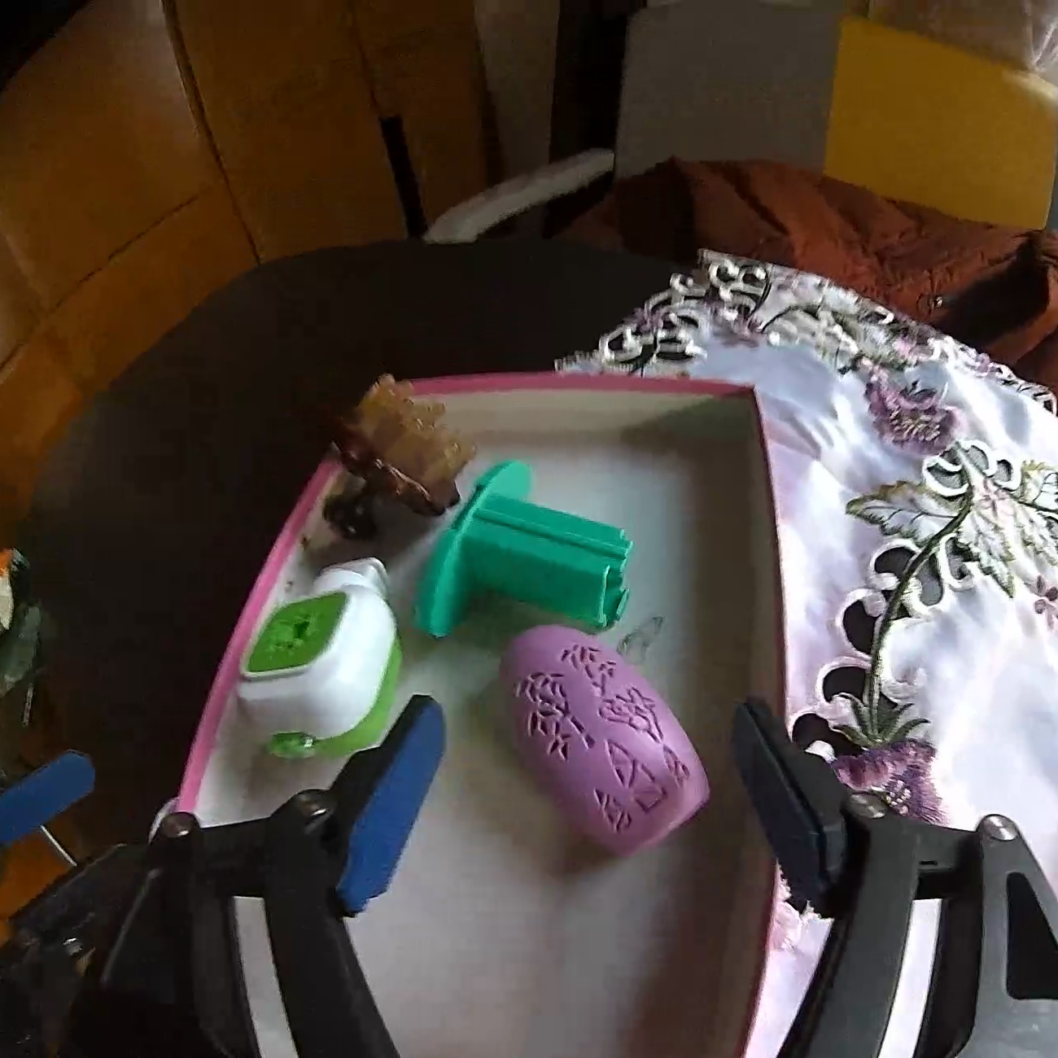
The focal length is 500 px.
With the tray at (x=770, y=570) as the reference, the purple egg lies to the left in the picture.
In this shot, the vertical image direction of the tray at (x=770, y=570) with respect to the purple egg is up.
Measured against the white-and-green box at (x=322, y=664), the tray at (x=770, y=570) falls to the right in the image.
